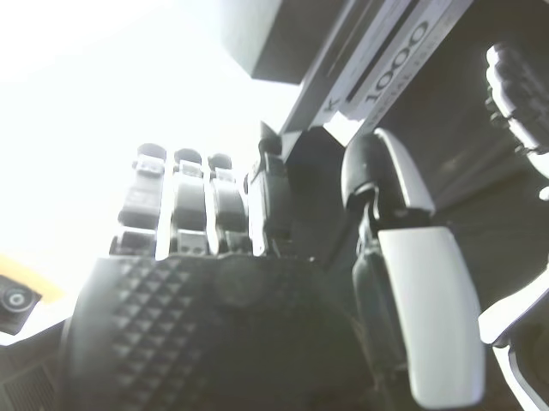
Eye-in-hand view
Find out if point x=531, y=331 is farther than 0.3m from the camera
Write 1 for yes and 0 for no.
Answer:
1
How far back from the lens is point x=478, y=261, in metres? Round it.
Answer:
0.92
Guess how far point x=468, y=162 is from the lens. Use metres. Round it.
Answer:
0.83
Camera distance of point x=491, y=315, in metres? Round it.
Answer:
0.58
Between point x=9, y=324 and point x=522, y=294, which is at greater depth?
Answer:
point x=522, y=294
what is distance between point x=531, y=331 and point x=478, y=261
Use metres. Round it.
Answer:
0.39
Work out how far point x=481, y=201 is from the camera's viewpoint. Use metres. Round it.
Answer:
0.85
